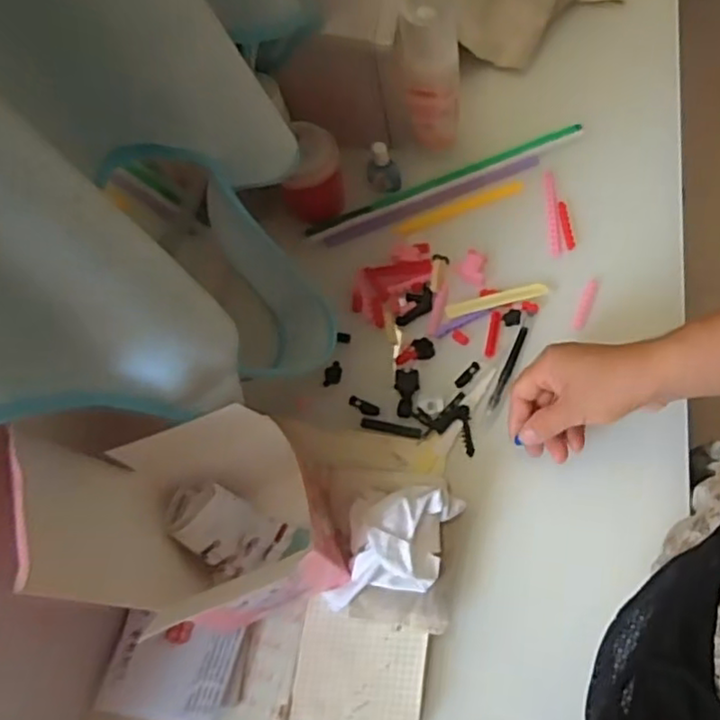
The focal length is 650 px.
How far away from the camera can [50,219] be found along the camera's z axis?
0.903ft

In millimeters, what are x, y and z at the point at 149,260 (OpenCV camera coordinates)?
(-89, -44, 324)

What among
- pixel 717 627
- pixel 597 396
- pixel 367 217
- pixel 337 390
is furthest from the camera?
pixel 367 217

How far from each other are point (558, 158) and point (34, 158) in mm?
467

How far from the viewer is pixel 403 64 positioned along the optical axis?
0.54 m

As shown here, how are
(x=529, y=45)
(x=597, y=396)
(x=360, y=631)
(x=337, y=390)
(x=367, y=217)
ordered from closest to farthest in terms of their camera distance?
(x=597, y=396)
(x=360, y=631)
(x=337, y=390)
(x=367, y=217)
(x=529, y=45)

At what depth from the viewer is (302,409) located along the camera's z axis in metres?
0.54

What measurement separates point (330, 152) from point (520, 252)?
183 millimetres

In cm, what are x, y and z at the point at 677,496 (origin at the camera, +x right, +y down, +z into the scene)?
(25.4, 11.0, 47.6)

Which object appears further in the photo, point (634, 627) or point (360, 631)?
point (360, 631)

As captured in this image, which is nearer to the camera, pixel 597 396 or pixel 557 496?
pixel 597 396

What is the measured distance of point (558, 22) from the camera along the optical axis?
0.66 meters

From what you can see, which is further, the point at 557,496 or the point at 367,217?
the point at 367,217

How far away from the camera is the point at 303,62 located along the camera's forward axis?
0.57 metres

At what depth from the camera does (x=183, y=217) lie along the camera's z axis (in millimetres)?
615

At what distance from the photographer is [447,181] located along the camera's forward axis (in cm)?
61.7

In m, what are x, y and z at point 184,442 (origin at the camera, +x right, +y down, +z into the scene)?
(-0.100, 0.051, 0.433)

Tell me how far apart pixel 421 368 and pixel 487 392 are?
59 millimetres

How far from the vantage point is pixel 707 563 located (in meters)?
0.30

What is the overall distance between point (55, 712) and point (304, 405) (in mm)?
251

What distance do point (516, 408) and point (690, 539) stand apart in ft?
0.55

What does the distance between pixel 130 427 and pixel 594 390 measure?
0.931 ft

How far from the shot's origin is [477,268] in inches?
21.93
